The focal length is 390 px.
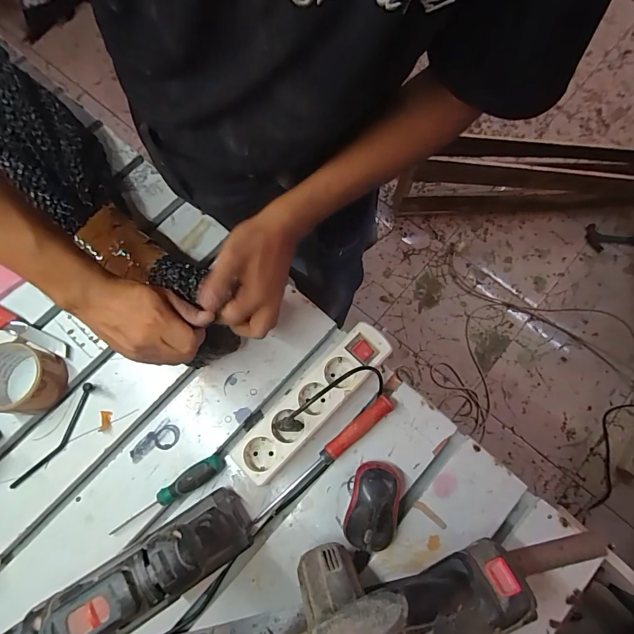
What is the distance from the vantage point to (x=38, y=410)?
50.7 centimetres

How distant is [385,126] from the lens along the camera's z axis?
1.223ft

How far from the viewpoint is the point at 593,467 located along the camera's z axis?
1157 mm

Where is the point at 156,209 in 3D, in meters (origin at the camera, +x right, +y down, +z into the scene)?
(-0.239, -0.158, 0.596)

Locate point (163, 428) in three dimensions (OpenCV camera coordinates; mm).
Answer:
(-195, 144, 491)

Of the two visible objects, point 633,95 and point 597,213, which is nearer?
point 597,213

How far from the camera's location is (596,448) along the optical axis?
1.171 metres

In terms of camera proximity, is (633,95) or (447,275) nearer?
(447,275)

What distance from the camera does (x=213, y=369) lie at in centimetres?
51.1

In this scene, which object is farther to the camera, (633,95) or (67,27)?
(67,27)

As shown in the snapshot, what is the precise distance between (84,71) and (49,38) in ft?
0.789

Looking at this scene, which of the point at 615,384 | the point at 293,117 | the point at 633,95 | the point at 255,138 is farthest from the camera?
the point at 633,95

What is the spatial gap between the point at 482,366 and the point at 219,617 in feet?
3.641

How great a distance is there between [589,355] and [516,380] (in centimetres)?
25.3

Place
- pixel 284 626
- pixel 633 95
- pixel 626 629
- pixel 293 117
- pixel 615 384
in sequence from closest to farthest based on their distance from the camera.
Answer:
pixel 293 117
pixel 284 626
pixel 626 629
pixel 615 384
pixel 633 95

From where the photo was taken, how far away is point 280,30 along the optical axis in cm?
26.3

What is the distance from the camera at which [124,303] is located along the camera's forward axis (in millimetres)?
384

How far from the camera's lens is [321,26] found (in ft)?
0.837

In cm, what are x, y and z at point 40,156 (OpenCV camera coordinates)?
(-37.9, -21.8, 55.7)

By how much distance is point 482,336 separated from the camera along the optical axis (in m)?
1.315

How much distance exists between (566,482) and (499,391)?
0.338 m

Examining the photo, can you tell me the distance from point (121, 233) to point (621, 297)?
1555mm

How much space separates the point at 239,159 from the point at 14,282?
41.0cm
